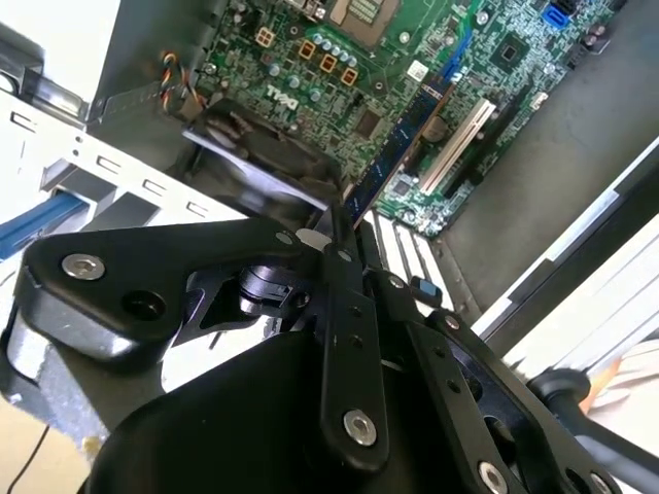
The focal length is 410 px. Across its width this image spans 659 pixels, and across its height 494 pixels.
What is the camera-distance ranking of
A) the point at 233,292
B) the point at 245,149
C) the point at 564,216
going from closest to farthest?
the point at 233,292 → the point at 245,149 → the point at 564,216

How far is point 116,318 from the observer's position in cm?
6.5

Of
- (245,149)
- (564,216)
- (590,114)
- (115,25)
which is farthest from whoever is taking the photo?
(590,114)

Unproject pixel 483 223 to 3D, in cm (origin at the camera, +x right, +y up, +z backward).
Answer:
(12.4, 1.8, -32.6)

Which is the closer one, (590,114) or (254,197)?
(254,197)

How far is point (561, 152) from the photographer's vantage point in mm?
279

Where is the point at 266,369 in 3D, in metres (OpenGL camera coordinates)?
(-0.011, -0.023, -0.075)

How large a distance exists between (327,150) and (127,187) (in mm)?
186

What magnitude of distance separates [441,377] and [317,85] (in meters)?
0.282

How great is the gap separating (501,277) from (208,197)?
0.200 meters

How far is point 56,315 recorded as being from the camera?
0.065m

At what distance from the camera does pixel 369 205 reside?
0.153 m

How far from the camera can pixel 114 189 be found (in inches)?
14.13

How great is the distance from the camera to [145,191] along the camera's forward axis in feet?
0.636

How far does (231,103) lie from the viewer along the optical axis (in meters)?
0.268

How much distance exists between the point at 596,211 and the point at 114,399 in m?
0.223

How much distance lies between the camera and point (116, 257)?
0.076 meters

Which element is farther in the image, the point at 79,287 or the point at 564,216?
the point at 564,216

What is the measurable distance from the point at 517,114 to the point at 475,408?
309mm

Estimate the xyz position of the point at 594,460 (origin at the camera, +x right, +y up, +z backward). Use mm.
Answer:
(56, -45, -84)

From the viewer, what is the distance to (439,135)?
1.078ft

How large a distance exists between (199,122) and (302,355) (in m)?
0.165

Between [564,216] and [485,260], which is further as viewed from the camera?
[485,260]
